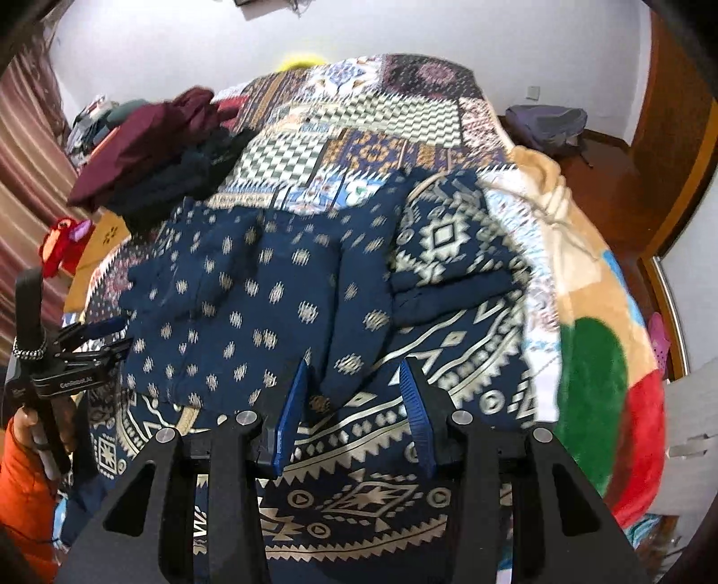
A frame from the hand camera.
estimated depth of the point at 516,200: 21.4 cm.
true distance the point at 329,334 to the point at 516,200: 21.0 cm.
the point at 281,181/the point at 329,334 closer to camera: The point at 329,334.
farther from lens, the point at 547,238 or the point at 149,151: The point at 149,151.
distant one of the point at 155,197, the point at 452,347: The point at 155,197.
